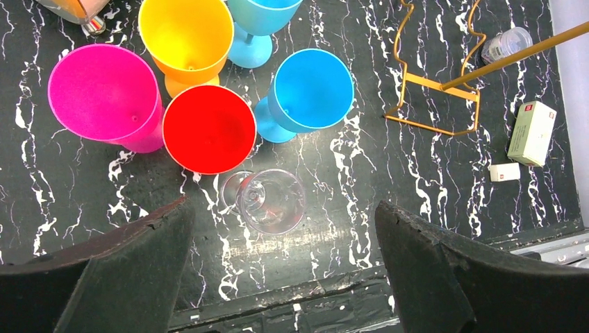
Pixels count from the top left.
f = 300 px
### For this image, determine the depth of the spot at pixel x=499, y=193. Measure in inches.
22.3 in

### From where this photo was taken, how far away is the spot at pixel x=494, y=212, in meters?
0.563 m

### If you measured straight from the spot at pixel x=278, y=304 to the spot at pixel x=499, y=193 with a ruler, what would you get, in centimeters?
46.1 cm

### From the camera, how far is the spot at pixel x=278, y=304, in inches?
17.8 in

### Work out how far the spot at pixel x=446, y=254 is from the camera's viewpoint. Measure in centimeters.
8.4 cm

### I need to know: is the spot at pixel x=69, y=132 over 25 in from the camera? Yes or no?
No

